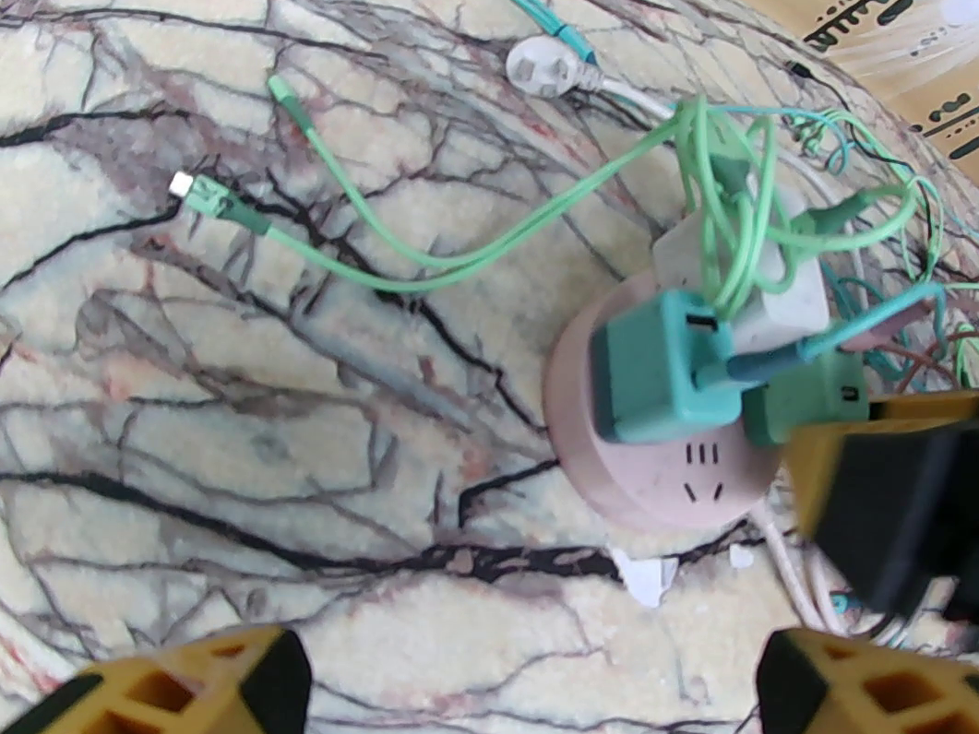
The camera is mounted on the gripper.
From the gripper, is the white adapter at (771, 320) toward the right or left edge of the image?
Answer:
right
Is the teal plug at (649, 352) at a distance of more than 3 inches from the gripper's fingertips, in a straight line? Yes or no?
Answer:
yes
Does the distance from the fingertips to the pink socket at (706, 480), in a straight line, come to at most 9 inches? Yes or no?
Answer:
yes
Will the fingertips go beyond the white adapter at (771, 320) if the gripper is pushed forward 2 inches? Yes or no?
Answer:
no
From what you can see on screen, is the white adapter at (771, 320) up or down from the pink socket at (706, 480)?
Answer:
up
